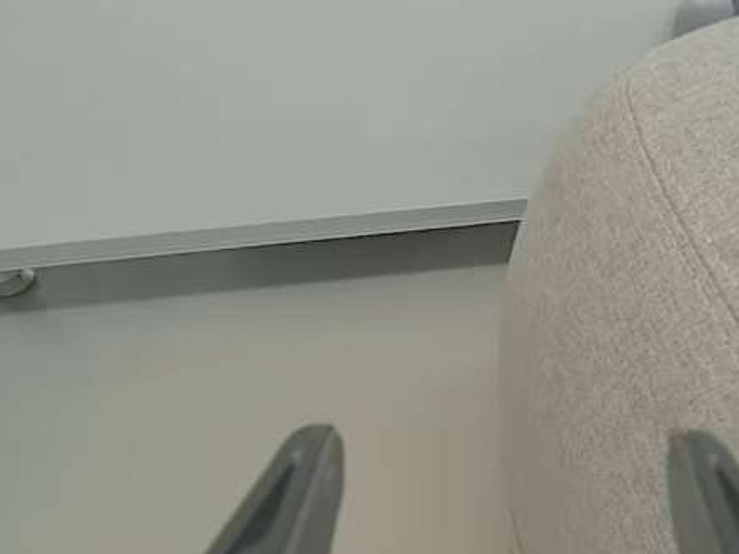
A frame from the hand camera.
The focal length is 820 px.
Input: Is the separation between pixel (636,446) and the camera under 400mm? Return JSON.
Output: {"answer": true}
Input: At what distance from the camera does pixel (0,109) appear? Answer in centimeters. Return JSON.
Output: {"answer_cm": 59.6}
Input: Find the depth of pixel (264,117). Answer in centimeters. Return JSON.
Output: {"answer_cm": 60.7}
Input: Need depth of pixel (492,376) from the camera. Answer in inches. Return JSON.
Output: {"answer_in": 24.3}
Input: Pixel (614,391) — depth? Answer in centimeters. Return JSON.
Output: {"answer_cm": 22.8}
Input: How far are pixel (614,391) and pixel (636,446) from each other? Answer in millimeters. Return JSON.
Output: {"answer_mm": 21}
